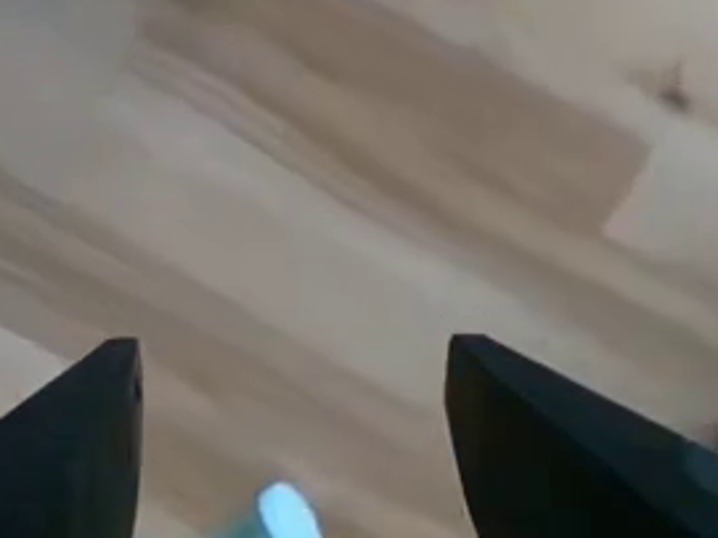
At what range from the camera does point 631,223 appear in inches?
11.89

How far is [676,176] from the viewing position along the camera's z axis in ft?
0.982

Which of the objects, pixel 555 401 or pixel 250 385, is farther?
pixel 250 385

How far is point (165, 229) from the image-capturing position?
300 mm

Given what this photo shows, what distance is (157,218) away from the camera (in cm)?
30.0

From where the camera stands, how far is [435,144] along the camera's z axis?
0.972 ft

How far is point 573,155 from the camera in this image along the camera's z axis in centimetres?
29.8

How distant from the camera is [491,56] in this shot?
291 millimetres

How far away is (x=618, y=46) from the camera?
29.1 centimetres

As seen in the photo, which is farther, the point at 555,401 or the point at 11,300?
the point at 11,300

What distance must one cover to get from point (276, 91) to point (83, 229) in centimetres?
8.5

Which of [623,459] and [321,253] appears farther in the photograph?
[321,253]

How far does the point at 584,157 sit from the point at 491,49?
0.155 feet

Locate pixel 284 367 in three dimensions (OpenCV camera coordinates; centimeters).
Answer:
(-2.7, 3.5, 31.0)

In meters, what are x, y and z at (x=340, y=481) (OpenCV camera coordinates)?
(-0.008, 0.077, 0.319)

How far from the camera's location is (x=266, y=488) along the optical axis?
0.319 metres

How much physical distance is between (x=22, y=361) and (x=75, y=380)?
0.242m

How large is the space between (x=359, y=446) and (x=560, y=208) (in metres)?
0.109

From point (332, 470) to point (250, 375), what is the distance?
0.046 m

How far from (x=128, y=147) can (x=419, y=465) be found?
154 mm

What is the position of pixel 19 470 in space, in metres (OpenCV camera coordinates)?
(-0.028, 0.017, 0.068)
